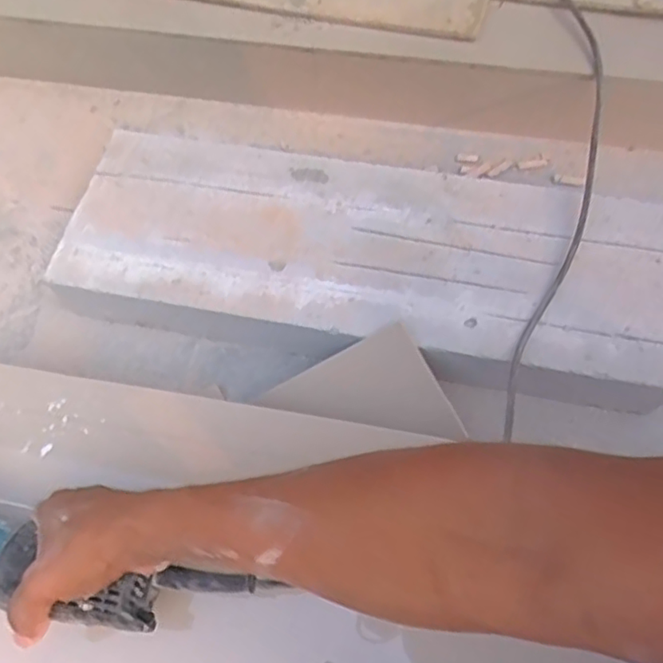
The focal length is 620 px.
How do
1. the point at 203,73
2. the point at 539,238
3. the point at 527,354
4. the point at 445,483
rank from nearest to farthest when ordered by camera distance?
the point at 445,483, the point at 527,354, the point at 539,238, the point at 203,73

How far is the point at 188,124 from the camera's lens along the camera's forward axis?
76.2 centimetres

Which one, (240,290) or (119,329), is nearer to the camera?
(240,290)

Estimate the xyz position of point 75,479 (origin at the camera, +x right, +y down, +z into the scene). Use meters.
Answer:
(-0.210, 0.122, 0.511)

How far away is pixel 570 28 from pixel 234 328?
1.591 ft

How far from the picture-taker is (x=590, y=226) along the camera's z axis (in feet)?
1.98

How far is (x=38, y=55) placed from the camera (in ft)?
2.50

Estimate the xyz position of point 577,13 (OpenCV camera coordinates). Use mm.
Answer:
(268, -347, 665)

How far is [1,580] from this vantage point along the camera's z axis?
408 mm

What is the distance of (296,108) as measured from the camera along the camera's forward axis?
30.41 inches

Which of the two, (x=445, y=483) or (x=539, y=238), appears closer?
(x=445, y=483)

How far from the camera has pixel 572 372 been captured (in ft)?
1.77

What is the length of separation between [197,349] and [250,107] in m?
0.33

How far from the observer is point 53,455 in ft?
1.71

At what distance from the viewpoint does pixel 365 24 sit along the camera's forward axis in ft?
2.21

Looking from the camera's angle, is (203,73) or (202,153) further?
(203,73)

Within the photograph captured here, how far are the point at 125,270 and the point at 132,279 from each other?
12 mm

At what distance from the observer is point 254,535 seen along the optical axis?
0.34 metres

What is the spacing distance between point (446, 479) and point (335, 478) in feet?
0.20

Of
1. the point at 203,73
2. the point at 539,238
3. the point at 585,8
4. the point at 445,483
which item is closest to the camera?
the point at 445,483

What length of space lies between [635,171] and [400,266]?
0.36 meters

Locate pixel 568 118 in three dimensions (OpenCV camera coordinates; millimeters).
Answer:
(266, -239, 684)

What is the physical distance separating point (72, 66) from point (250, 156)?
30.6 centimetres
